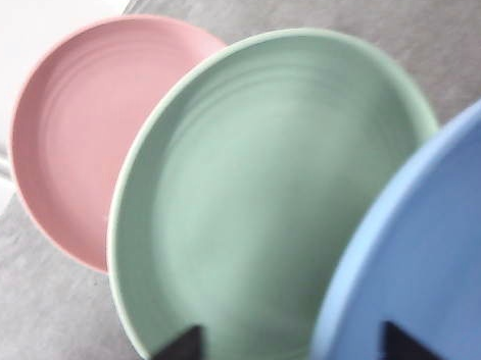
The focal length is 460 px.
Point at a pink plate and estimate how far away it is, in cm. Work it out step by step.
Position in the image: (94, 89)
Endpoints: (39, 227), (150, 16)
Size in pixels = √((150 − 39)² + (227 − 16)²) = 238 px
Actual size ≈ 16.9 cm
Distance = focal length × actual size / size in pixels = 460 × 16.9 / 238 = 32.7 cm
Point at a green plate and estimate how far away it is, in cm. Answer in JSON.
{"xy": [255, 168], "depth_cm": 23.6}
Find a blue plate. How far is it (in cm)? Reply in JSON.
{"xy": [480, 250], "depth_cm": 16.0}
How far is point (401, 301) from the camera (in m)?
0.15
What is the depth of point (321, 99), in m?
0.24
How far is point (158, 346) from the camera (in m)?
0.21
